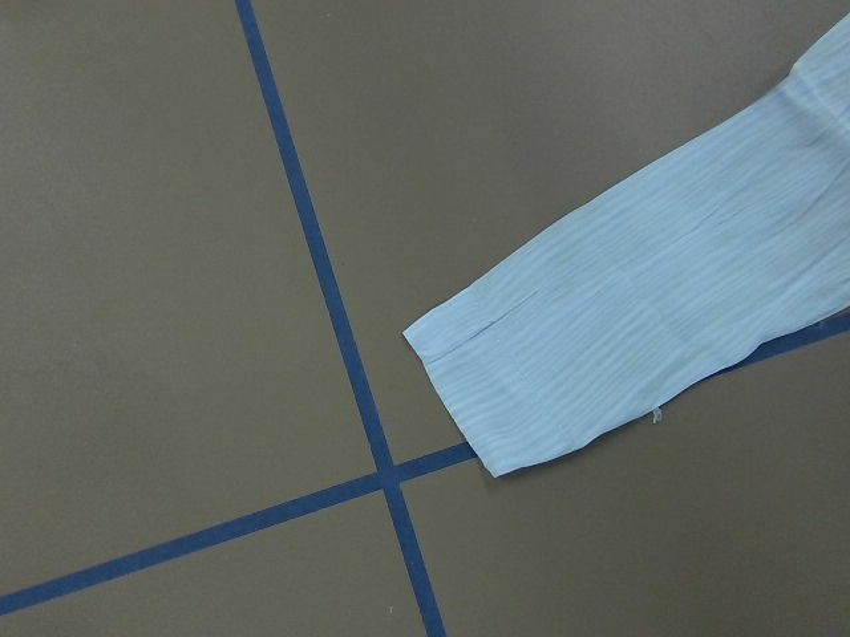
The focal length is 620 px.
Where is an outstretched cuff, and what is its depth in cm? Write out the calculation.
Pixel: (558, 384)
Edges: (624, 181), (748, 355)
Apparent size = √((748 - 624)² + (355 - 181)²) = 214 px
True size ≈ 12.5 cm
Distance = focal length · true size / apparent size = 620 · 12.5 / 214 = 36.2 cm
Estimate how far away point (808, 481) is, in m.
0.343
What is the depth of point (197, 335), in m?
0.370
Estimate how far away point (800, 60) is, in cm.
38.8
